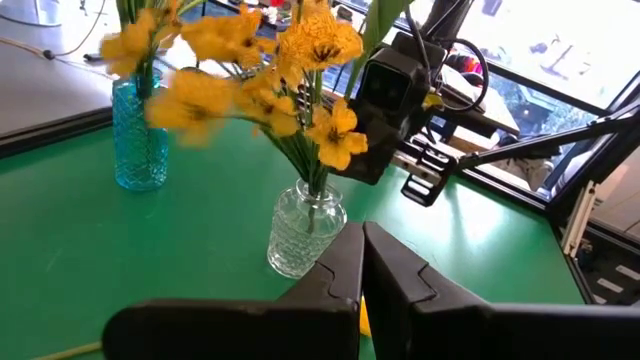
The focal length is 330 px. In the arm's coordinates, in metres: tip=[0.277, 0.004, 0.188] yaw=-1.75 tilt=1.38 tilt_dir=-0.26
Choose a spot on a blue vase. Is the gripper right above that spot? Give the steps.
Blue vase: at (140, 140)
Spot straight below the gripper: below the image
Gap right in the image ≈ -0.170 m
Gap up in the image ≈ 0.235 m
Image right, in the arm's axes = (cos(yaw), sin(yaw)) = (cos(-1.75), sin(-1.75)) = (-0.178, -0.984)
Image up, in the arm's axes = (-sin(yaw), cos(yaw)) = (0.984, -0.178)
Move = gap right · image right + gap up · image up = -0.170 · (-0.178, -0.984) + 0.235 · (0.984, -0.178) = (0.261, 0.125) m
Target = tip + move = (0.277, 0.004) + (0.261, 0.125) = (0.538, 0.129) m
Length of the move = √(0.261² + 0.125²) = 0.289 m
Lined up (within 0.02 m)? 0.289 ≥ 0.02, so no
